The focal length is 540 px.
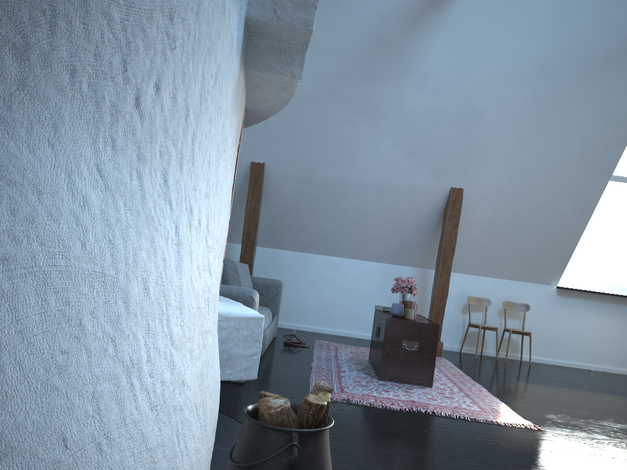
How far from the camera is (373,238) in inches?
256

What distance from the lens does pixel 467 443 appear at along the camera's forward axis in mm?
2869

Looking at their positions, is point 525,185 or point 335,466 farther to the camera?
point 525,185

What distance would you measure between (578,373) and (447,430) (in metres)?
3.87

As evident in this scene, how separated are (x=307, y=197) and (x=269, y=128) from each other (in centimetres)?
93

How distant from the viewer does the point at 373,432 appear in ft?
9.32

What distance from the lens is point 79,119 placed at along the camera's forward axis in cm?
84

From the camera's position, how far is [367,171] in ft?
19.5

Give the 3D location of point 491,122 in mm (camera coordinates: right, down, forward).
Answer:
(1798, -1132, 5469)

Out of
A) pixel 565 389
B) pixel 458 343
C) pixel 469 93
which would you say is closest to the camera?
pixel 565 389

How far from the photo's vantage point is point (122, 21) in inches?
36.1

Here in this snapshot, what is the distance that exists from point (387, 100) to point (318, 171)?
3.61 feet

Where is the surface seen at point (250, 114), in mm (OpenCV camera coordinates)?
(-242, -461, 2071)

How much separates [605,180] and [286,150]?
3.39 m

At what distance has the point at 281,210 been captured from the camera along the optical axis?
638 cm

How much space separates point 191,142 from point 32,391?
2.16 feet

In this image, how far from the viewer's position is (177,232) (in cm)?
107

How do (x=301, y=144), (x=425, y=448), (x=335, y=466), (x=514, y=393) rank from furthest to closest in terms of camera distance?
(x=301, y=144)
(x=514, y=393)
(x=425, y=448)
(x=335, y=466)

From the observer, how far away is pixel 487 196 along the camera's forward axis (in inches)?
236

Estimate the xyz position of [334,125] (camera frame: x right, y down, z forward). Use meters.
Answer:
(0.22, -1.14, 5.66)

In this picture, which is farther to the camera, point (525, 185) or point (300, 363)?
point (525, 185)

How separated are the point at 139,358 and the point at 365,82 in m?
4.87
